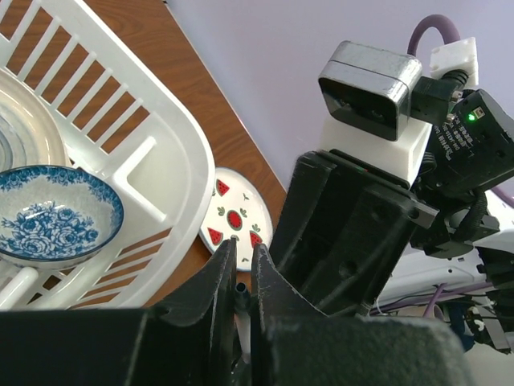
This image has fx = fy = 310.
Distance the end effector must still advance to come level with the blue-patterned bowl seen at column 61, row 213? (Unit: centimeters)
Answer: About 12.6 cm along the axis.
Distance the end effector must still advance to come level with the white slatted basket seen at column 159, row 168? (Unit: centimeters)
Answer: About 21.6 cm along the axis.
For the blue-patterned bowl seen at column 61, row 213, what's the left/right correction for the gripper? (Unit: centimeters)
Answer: Should be 20.4 cm to the left.
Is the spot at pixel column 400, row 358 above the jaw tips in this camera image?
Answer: No.
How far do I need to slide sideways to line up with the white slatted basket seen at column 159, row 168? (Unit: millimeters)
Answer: 123 mm to the left, approximately.
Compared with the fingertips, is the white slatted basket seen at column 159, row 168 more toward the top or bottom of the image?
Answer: The white slatted basket seen at column 159, row 168 is closer to the top edge than the fingertips.
